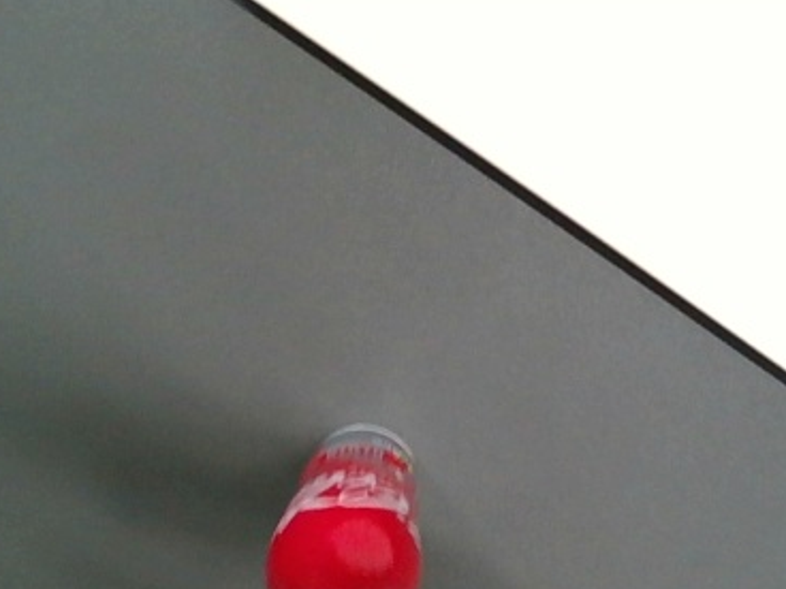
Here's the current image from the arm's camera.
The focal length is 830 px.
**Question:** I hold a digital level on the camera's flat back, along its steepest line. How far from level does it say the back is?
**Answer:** 4 deg.

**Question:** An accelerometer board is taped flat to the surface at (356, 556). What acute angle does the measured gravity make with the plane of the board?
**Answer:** 47 deg.

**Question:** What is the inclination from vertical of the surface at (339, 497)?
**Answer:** 2 deg.

